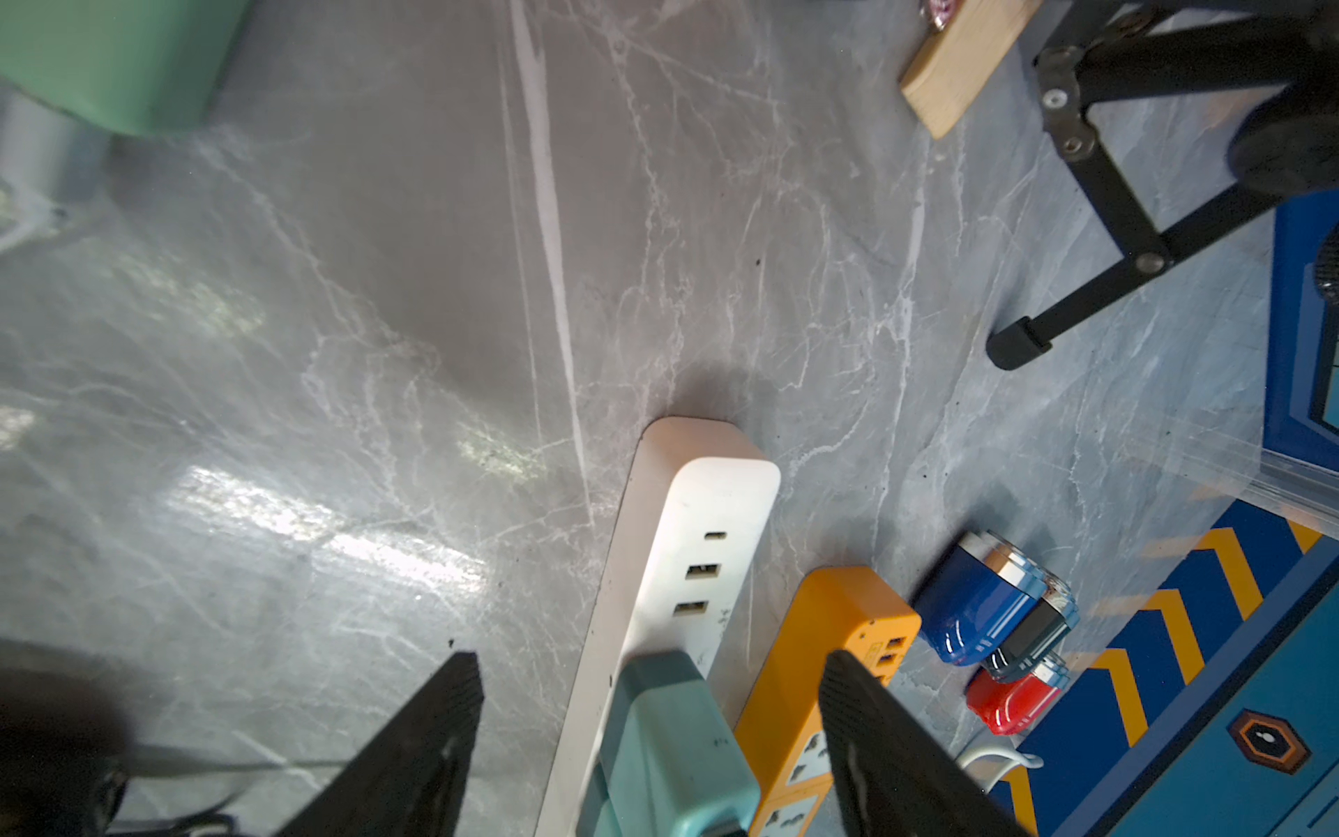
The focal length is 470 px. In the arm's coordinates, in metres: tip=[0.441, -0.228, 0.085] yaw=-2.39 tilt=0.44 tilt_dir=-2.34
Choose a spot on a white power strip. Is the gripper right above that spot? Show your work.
White power strip: pixel (704, 483)
Where the gripper would land: (567, 495)
Gap right in the image ≈ 0.034 m
Gap up in the image ≈ 0.010 m
Image right, in the arm's axes = (cos(yaw), sin(yaw)) = (cos(-2.39), sin(-2.39)) = (-0.731, -0.683)
Image up, in the arm's axes = (-sin(yaw), cos(yaw)) = (0.683, -0.731)
Move = gap right × image right + gap up × image up = 0.034 × (-0.731, -0.683) + 0.010 × (0.683, -0.731) = (-0.018, -0.031) m
Goal = tip + move = (0.441, -0.228) + (-0.018, -0.031) = (0.423, -0.259) m
Distance to move = √((-0.018)² + (-0.031)²) = 0.036 m
Lined up (within 0.02 m)? 0.036 ≥ 0.02, so no
